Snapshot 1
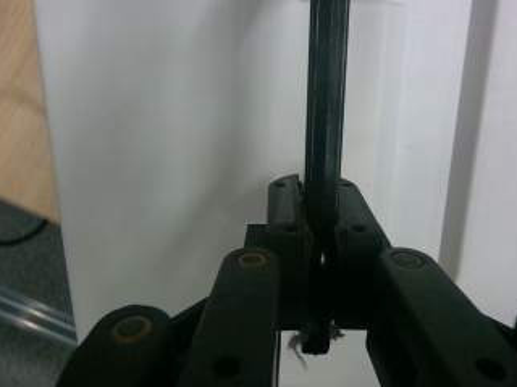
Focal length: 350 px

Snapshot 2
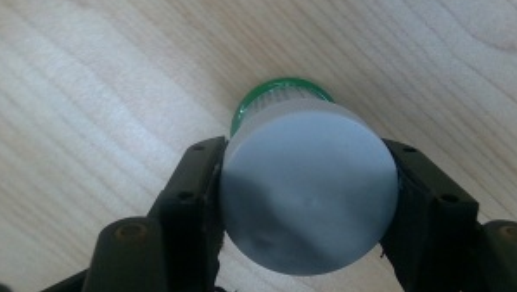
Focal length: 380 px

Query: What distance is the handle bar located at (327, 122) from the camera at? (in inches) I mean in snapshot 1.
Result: approx. 3.2 inches
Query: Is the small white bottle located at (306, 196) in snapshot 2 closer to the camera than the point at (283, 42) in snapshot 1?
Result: yes
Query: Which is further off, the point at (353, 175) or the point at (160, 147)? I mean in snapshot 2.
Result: the point at (160, 147)
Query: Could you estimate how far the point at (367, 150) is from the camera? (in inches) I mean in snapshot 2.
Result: approx. 3.1 inches
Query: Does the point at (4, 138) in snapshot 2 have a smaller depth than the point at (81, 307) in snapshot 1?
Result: yes
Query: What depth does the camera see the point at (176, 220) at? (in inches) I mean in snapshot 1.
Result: approx. 7.3 inches
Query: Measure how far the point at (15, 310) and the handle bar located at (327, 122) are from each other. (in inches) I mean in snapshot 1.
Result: approx. 46.0 inches
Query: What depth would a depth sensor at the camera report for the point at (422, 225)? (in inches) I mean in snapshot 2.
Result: approx. 2.9 inches
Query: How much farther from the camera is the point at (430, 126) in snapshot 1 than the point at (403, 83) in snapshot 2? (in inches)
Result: 1.6 inches
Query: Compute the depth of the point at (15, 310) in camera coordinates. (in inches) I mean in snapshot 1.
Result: approx. 38.5 inches
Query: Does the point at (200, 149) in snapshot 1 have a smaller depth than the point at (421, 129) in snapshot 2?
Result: no
